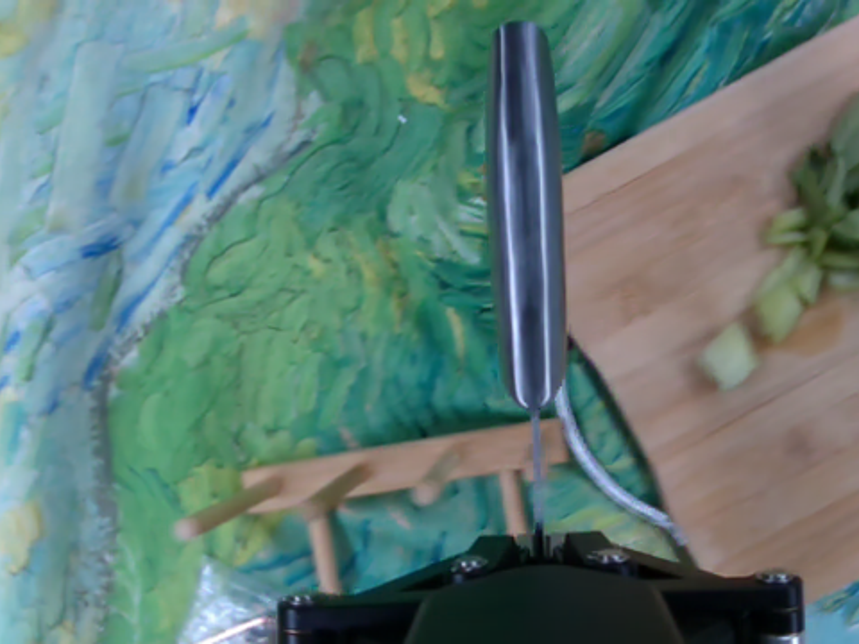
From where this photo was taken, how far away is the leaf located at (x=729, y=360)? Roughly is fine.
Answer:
15in.
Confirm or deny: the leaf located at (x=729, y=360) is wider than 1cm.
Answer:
Yep.
